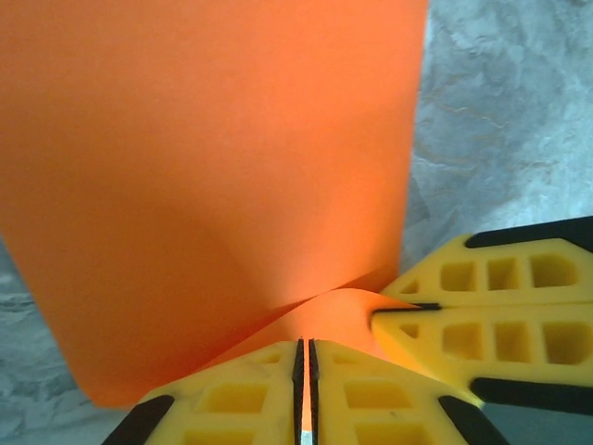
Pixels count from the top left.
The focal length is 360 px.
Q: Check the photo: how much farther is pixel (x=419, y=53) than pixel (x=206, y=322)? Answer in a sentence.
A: Relative to pixel (x=206, y=322), pixel (x=419, y=53) is further back by 20 mm.
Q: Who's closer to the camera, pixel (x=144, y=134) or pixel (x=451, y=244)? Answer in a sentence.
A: The nearer to the camera, of pixel (x=144, y=134) and pixel (x=451, y=244), is pixel (x=144, y=134).
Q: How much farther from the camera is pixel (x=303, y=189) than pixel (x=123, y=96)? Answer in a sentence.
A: Taking pixel (x=123, y=96) as the reference, pixel (x=303, y=189) is farther away by 31 mm.
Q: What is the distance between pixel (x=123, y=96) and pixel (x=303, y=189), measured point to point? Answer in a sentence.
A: The straight-line distance between pixel (x=123, y=96) and pixel (x=303, y=189) is 45 mm.
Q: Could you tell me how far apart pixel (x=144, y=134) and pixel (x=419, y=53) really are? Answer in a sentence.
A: The Euclidean distance from pixel (x=144, y=134) to pixel (x=419, y=53) measures 81 mm.
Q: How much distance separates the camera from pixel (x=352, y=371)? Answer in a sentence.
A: Measured from the camera, pixel (x=352, y=371) is 71 mm away.
